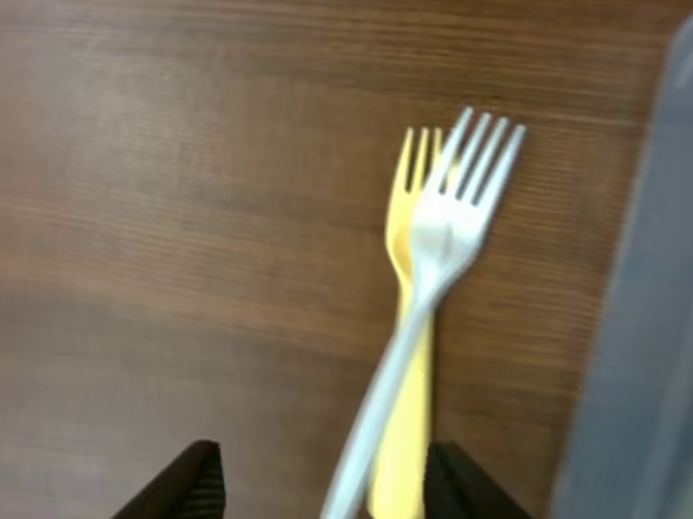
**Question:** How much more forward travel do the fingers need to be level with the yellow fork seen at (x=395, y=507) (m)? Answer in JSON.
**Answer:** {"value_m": 0.091}

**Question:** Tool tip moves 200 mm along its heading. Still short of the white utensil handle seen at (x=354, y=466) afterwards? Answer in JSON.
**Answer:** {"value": false}

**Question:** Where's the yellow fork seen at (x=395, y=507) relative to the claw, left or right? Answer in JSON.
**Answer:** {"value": "right"}

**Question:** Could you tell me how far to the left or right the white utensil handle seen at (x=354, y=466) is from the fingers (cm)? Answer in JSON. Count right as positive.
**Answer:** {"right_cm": 1.1}

